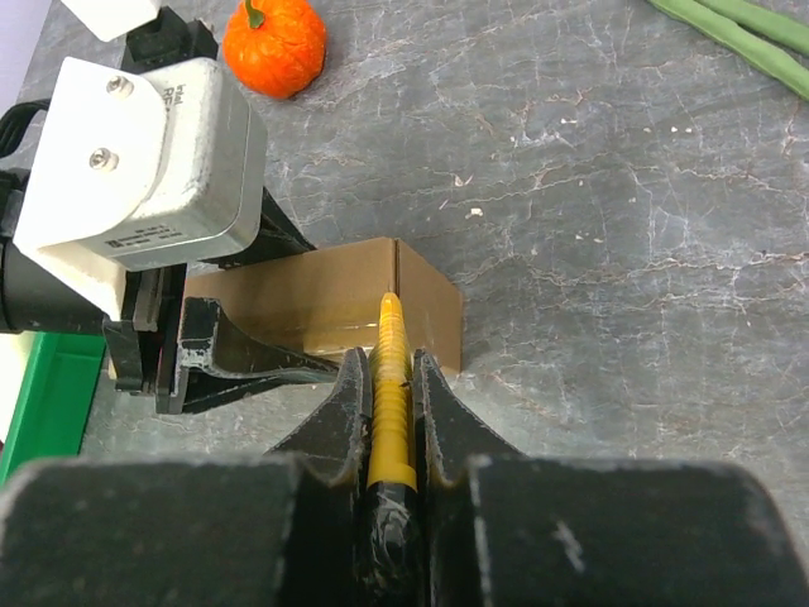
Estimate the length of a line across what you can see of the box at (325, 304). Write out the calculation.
True span ≈ 5.1 cm
Edges: (320, 355), (331, 248)
Span in pixels = sqrt((331 - 320)^2 + (355 - 248)^2) = 108 px
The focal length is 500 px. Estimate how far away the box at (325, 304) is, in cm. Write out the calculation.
Distance = focal length * true span / span in pixels = 500 * 5.1 / 108 = 23.6 cm
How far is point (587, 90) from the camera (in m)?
0.296
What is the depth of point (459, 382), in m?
0.291
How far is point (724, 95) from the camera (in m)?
0.263
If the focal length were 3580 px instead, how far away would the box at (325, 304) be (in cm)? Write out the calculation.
Distance = focal length * true span / span in pixels = 3580 * 5.1 / 108 = 169.1 cm
